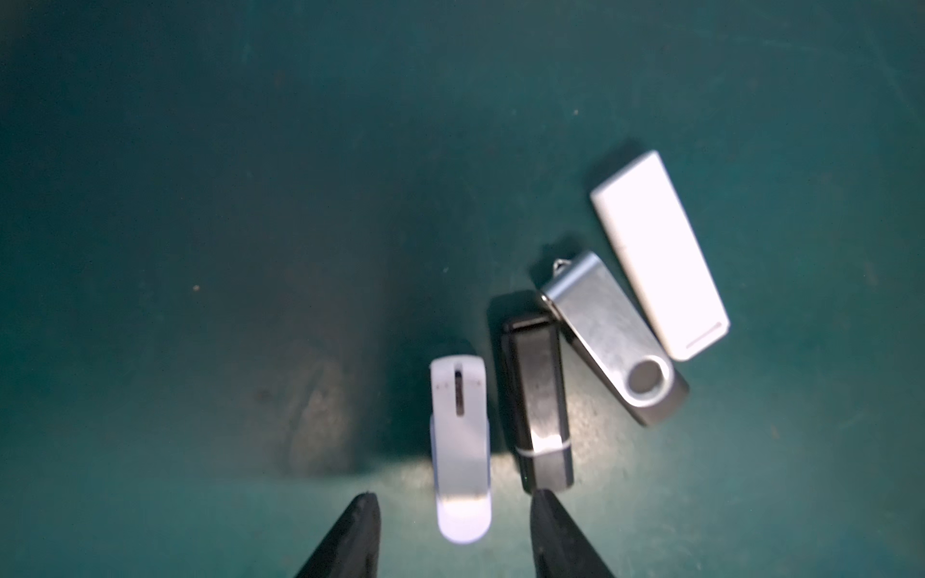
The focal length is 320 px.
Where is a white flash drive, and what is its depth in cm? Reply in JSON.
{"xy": [637, 205], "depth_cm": 8.9}
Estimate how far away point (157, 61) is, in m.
0.077
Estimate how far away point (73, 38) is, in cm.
7.4
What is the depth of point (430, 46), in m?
0.080
